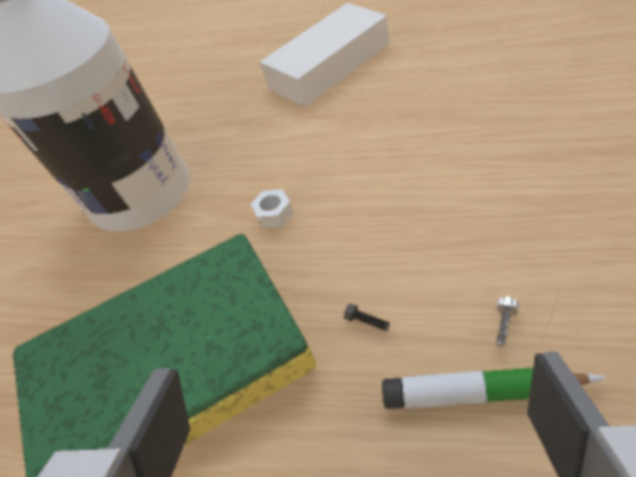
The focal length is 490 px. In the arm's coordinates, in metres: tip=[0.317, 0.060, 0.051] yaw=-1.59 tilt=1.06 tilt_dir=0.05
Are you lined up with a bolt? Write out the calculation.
Bolt: pixel (364, 317)
Spot straight below the gripper: (375, 439)
Gap right in the picture ≈ -0.002 m
Gap up in the picture ≈ 0.053 m
Picture right, in the arm's axes = (cos(yaw), sin(yaw)) = (cos(-1.59), sin(-1.59)) = (-0.019, -1.000)
Picture up, in the arm's axes = (-sin(yaw), cos(yaw)) = (1.000, -0.019)
Move = gap right × picture right + gap up × picture up = -0.002 × (-0.019, -1.000) + 0.053 × (1.000, -0.019) = (0.053, 0.001) m
Goal = tip + move = (0.317, 0.060) + (0.053, 0.001) = (0.370, 0.061) m
Length of the move = √(0.053² + 0.001²) = 0.053 m
Lined up (within 0.02 m)? 0.053 ≥ 0.02, so no
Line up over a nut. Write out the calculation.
Nut: pixel (270, 203)
Spot straight below the gripper: (375, 439)
Gap right in the picture ≈ -0.053 m
Gap up in the picture ≈ 0.134 m
Picture right, in the arm's axes = (cos(yaw), sin(yaw)) = (cos(-1.59), sin(-1.59)) = (-0.019, -1.000)
Picture up, in the arm's axes = (-sin(yaw), cos(yaw)) = (1.000, -0.019)
Move = gap right × picture right + gap up × picture up = -0.053 × (-0.019, -1.000) + 0.134 × (1.000, -0.019) = (0.135, 0.050) m
Goal = tip + move = (0.317, 0.060) + (0.135, 0.050) = (0.452, 0.110) m
Length of the move = √(0.135² + 0.050²) = 0.144 m
Lined up before the move (within 0.02 m)? 0.144 ≥ 0.02, so no
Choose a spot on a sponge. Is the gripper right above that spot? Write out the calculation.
Sponge: pixel (159, 327)
Spot straight below the gripper: (375, 439)
Gap right in the picture ≈ -0.090 m
Gap up in the picture ≈ 0.047 m
Picture right, in the arm's axes = (cos(yaw), sin(yaw)) = (cos(-1.59), sin(-1.59)) = (-0.019, -1.000)
Picture up, in the arm's axes = (-sin(yaw), cos(yaw)) = (1.000, -0.019)
Move = gap right × picture right + gap up × picture up = -0.090 × (-0.019, -1.000) + 0.047 × (1.000, -0.019) = (0.049, 0.089) m
Goal = tip + move = (0.317, 0.060) + (0.049, 0.089) = (0.366, 0.149) m
Length of the move = √(0.049² + 0.089²) = 0.102 m
Lined up (within 0.02 m)? 0.102 ≥ 0.02, so no
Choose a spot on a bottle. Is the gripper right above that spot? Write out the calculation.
Bottle: pixel (66, 91)
Spot straight below the gripper: (375, 439)
Gap right in the picture ≈ -0.123 m
Gap up in the picture ≈ 0.136 m
Picture right, in the arm's axes = (cos(yaw), sin(yaw)) = (cos(-1.59), sin(-1.59)) = (-0.019, -1.000)
Picture up, in the arm's axes = (-sin(yaw), cos(yaw)) = (1.000, -0.019)
Move = gap right × picture right + gap up × picture up = -0.123 × (-0.019, -1.000) + 0.136 × (1.000, -0.019) = (0.138, 0.120) m
Goal = tip + move = (0.317, 0.060) + (0.138, 0.120) = (0.455, 0.180) m
Length of the move = √(0.138² + 0.120²) = 0.183 m
Lined up (within 0.02 m)? 0.183 ≥ 0.02, so no
